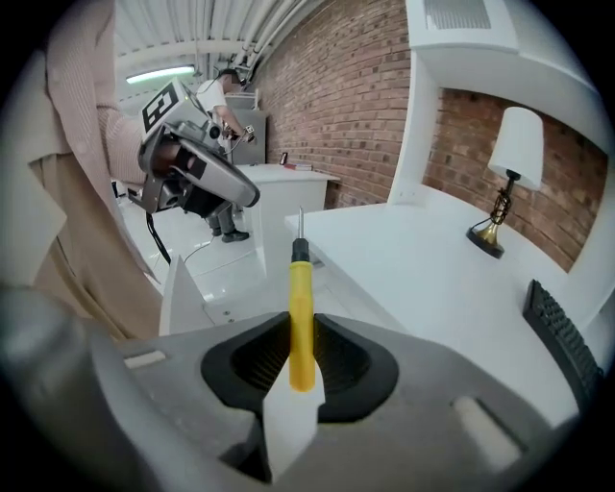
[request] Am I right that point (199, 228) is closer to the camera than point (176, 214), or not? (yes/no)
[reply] Yes.
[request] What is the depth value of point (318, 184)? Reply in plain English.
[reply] It's roughly 35.3 in from the lens.
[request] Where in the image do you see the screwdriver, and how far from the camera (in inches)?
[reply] (301, 307), 4.3 in
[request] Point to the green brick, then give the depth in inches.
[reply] I can't answer that: there isn't a green brick in the photo.
